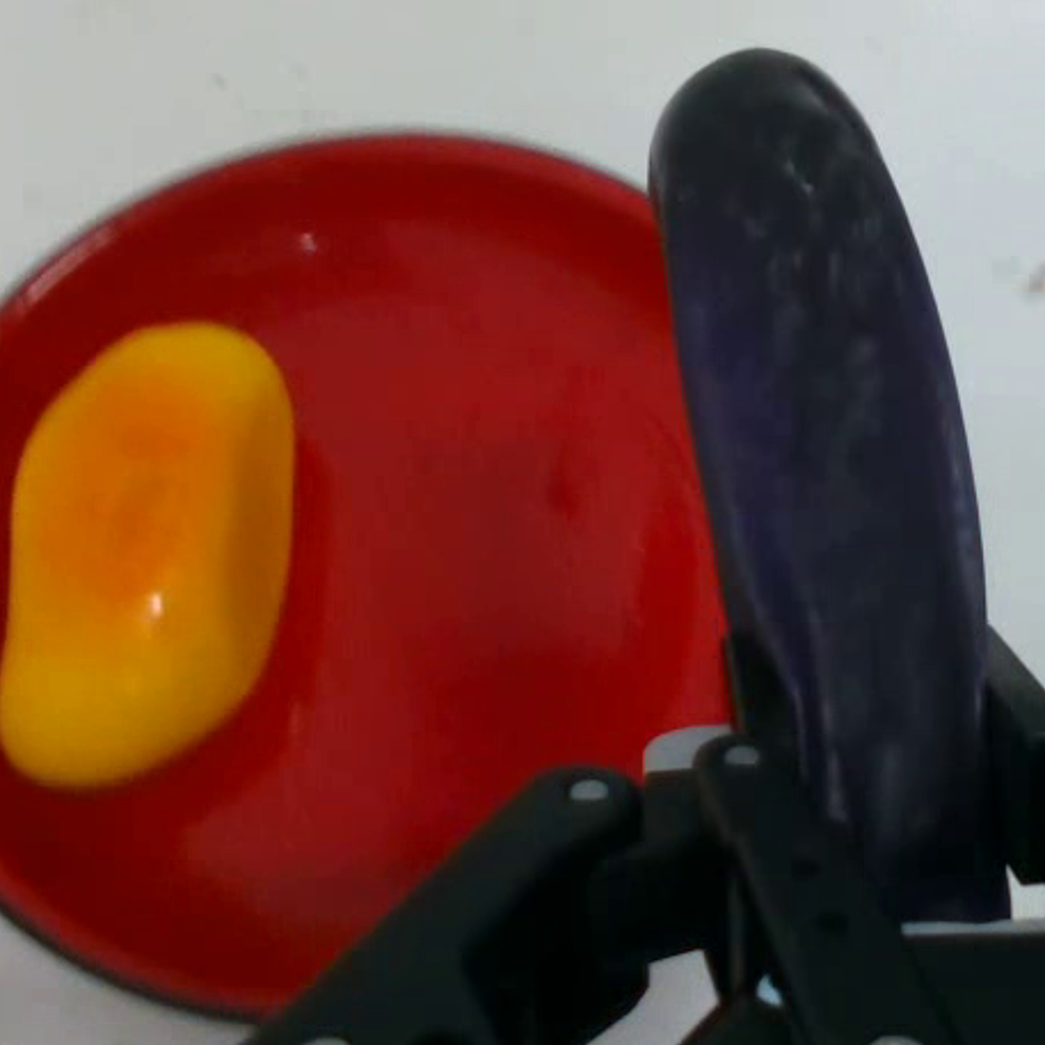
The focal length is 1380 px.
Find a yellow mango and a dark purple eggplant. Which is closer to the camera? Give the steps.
Yellow mango: pixel (142, 552), depth ≈ 32.6 cm
Dark purple eggplant: pixel (831, 458), depth ≈ 17.7 cm
Depths: 17.7 < 32.6
Answer: dark purple eggplant
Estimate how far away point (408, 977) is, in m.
0.11
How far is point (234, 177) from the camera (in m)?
0.38
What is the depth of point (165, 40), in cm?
45.0
